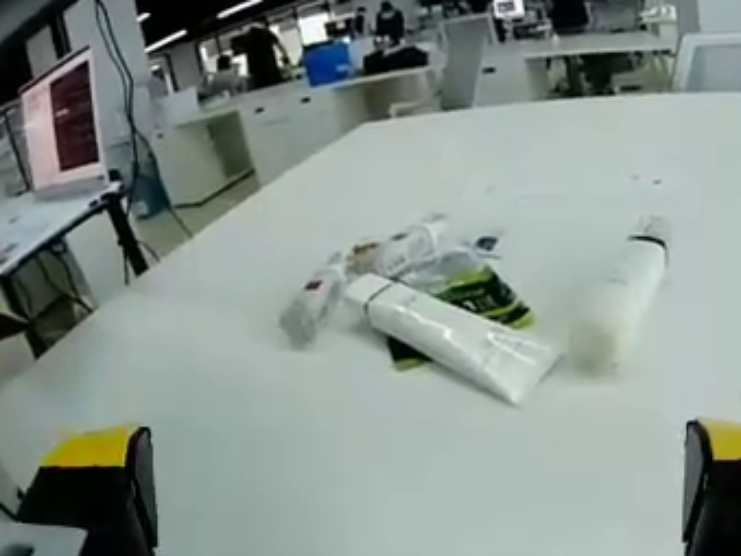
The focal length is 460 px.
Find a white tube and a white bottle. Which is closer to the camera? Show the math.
White tube: at (475, 346), depth ≈ 32.1 cm
White bottle: at (606, 325), depth ≈ 28.4 cm
Compare the depths: 28.4 < 32.1
Answer: white bottle
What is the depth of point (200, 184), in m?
3.678
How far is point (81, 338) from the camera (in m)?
0.476
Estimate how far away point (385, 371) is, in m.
0.344
